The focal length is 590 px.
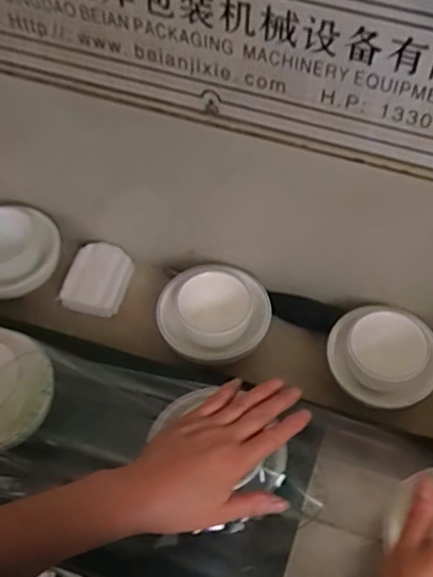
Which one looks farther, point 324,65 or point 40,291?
point 40,291

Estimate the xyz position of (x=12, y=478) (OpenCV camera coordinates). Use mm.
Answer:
(-177, 167, 513)

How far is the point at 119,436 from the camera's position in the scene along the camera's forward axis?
522 millimetres

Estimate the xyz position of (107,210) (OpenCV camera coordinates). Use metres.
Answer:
(-0.122, -0.086, 0.692)

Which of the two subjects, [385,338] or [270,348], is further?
[270,348]

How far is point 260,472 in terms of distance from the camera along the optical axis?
45.6 cm

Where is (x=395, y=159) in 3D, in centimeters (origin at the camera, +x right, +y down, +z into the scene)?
(14.0, -10.0, 46.3)

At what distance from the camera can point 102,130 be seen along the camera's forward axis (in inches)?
22.57

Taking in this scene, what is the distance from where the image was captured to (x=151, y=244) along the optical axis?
712 millimetres

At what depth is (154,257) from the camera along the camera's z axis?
0.72m

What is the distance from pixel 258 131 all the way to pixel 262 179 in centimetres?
6.8

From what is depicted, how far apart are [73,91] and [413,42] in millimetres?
285

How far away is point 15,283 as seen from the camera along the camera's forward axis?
0.64 m

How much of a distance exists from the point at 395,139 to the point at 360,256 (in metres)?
0.17

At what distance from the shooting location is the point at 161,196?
638mm

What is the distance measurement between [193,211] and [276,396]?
24.3 cm

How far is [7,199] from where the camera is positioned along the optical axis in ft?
2.39

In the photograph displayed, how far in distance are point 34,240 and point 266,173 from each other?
28.5 centimetres

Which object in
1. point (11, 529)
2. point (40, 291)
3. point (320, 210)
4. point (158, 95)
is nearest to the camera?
point (11, 529)

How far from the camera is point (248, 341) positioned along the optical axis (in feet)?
1.93

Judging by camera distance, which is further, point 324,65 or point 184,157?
point 184,157

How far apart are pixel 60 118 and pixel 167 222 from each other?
15.2cm

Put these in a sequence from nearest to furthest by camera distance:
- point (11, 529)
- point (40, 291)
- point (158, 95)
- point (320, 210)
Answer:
1. point (11, 529)
2. point (158, 95)
3. point (320, 210)
4. point (40, 291)
